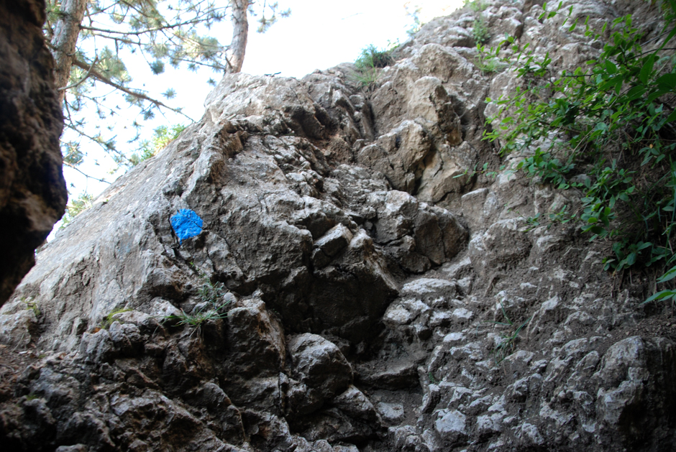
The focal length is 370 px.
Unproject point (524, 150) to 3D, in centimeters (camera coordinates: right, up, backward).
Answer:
(187, 76, -372)

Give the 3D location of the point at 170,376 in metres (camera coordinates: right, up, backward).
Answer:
(-0.97, -0.87, -2.15)

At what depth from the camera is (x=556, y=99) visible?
9.61 ft

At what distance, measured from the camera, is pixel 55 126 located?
4.91 ft

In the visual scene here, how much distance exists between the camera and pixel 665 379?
6.99ft

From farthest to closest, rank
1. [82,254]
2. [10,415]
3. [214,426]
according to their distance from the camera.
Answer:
[82,254], [214,426], [10,415]

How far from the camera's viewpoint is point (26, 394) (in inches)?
71.3

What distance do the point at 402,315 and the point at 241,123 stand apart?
2.56m

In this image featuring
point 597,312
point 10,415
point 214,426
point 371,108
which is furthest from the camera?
point 371,108

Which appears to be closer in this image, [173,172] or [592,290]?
[592,290]

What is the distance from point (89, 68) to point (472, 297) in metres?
5.46

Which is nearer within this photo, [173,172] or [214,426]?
[214,426]

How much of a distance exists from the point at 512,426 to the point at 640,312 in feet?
3.93

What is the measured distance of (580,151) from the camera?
3244 mm

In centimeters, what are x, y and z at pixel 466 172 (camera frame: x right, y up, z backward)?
(139, 58, -402)

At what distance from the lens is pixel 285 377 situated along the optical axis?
8.13 ft

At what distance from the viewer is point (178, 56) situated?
725cm

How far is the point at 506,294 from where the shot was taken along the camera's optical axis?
3.06 metres

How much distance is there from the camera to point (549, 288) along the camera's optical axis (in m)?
2.93

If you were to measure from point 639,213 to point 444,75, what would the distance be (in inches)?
121

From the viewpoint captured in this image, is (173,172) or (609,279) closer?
(609,279)

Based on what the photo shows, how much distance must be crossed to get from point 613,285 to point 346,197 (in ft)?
7.84

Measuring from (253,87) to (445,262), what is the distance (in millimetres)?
3210
